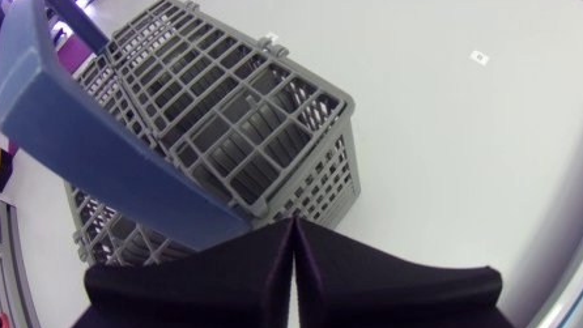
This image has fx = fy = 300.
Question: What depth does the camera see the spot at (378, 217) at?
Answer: Approximately 21.3 centimeters

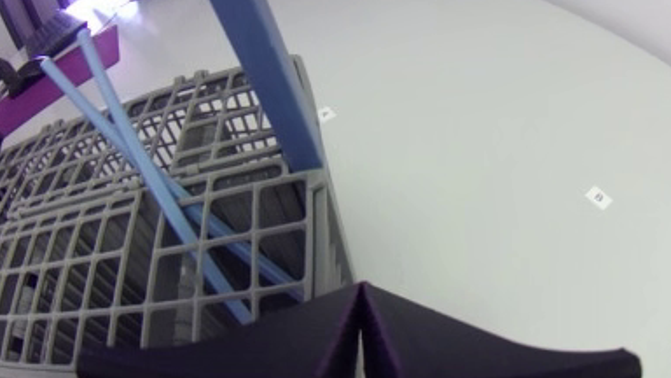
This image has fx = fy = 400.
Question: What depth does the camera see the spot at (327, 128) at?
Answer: Approximately 33.2 centimeters

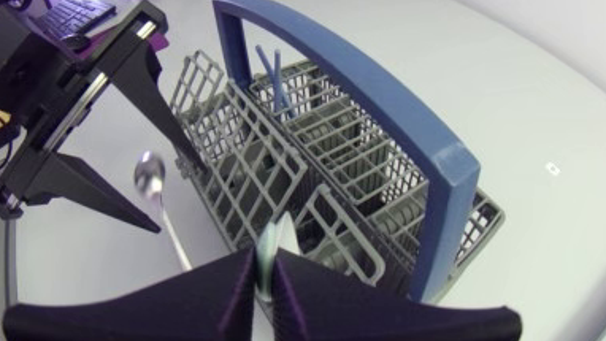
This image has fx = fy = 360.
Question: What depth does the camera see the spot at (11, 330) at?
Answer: Approximately 3.3 centimeters

